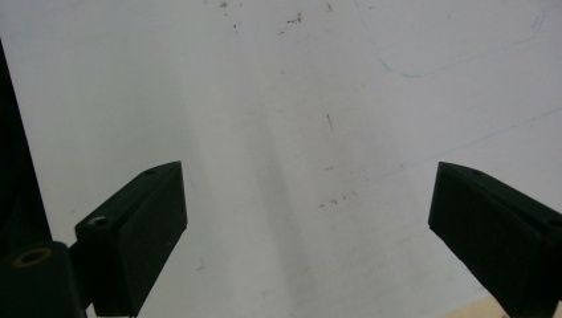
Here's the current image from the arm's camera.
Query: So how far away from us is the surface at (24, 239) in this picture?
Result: 28.5 cm
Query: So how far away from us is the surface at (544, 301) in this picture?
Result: 6.4 cm
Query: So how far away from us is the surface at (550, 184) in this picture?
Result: 25.3 cm
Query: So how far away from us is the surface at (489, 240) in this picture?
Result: 7.4 cm
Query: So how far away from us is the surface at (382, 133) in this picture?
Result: 24.9 cm
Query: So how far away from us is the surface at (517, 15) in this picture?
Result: 27.4 cm
